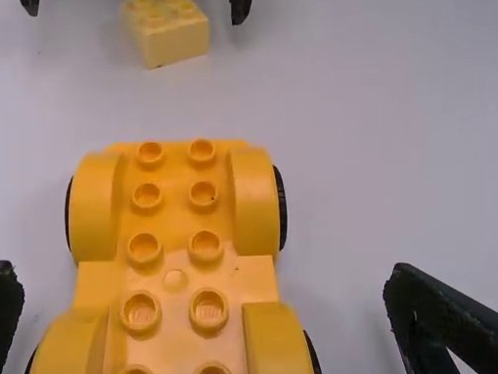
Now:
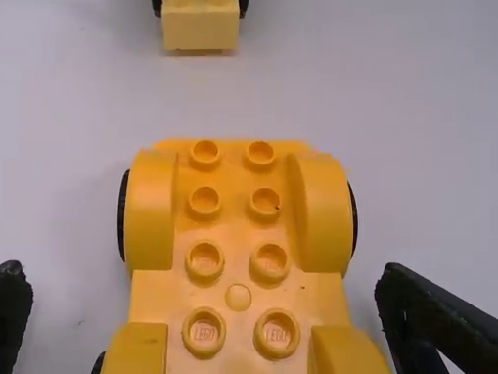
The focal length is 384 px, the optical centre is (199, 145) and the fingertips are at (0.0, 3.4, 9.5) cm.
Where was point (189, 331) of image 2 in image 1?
[127, 313]
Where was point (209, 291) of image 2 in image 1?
[149, 277]
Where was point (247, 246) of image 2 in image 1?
[184, 234]
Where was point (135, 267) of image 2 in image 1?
[80, 259]
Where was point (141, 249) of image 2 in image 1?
[84, 242]
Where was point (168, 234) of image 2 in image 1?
[110, 227]
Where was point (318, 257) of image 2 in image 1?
[248, 240]
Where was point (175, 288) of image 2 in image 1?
[117, 276]
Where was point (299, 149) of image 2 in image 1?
[240, 145]
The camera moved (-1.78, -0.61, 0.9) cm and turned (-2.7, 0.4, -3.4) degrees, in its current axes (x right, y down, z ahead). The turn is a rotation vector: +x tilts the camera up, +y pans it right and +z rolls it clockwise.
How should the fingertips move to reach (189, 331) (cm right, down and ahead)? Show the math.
Match in image 1: (127, 313)
Lens distortion: small
With the camera's turn undone = (127, 313) rotated by (2.7, -0.4, 3.4) degrees = (116, 288)
Shift in x = 116 - 189 = -73 px
Pixels from centre = 116 - 199 = -83 px
Depth = (focal length × move right - pixels from centre × move ahead) / shift = (384 × (-1.78) - (-83) × 0.9) / (-73) = (-683.52 - (-74.7)) / (-73) = -608.82 / (-73) = 8.3 cm
Right of the camera = (x - centre x) × depth / focal length = (189 - 199) × 8.3 / 384 = -0.2 cm
Down from the camera = (y - centre y) × depth / focal length = (331 - 145) × 8.3 / 384 = 4.0 cm
From the fingertips = (right, down, depth) - fingertips = (-0.2, 4.0, 8.3) - (0.0, 3.4, 9.5) = (-0.2, 0.6, -1.2) cm
Between the fingers? yes
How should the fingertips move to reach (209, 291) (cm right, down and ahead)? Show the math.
Match in image 1: (149, 277)
Lens distortion: small
With the camera's turn undone = (149, 277) rotated by (2.7, -0.4, 3.4) degrees = (140, 254)
Shift in x = 140 - 209 = -69 px
Pixels from centre = 140 - 199 = -59 px
Depth = (focal length × move right - pixels from centre × move ahead) / shift = (384 × (-1.78) - (-59) × 0.9) / (-69) = (-683.52 - (-53.1)) / (-69) = -630.42 / (-69) = 9.1 cm
Right of the camera = (x - centre x) × depth / focal length = (209 - 199) × 9.1 / 384 = 0.2 cm
Down from the camera = (y - centre y) × depth / focal length = (291 - 145) × 9.1 / 384 = 3.5 cm
From the fingertips = (right, down, depth) - fingertips = (0.2, 3.5, 9.1) - (0.0, 3.4, 9.5) = (0.2, 0.1, -0.4) cm
Between the fingers? yes
